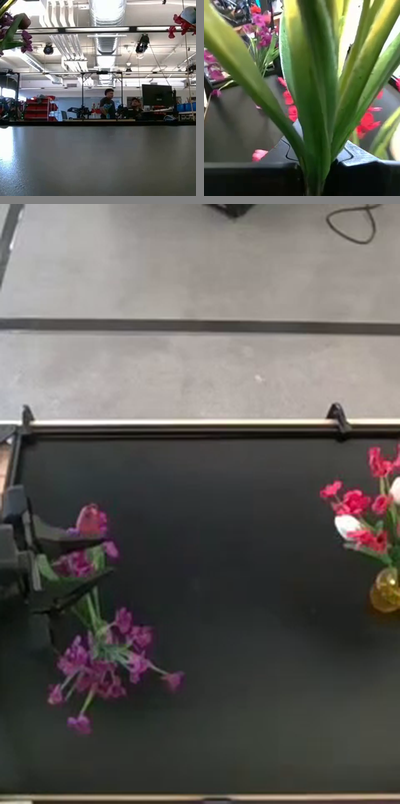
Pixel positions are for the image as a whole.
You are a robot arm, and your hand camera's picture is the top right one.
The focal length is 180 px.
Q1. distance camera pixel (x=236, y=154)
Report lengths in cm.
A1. 52.5 cm

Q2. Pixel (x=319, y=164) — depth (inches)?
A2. 2.7 in

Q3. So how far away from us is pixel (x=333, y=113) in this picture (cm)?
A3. 7.0 cm

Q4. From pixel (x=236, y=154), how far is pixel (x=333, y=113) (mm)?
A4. 528 mm

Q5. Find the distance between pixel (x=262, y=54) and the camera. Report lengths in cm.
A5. 58.0 cm

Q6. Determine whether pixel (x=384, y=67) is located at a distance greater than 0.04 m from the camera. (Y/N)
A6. Y

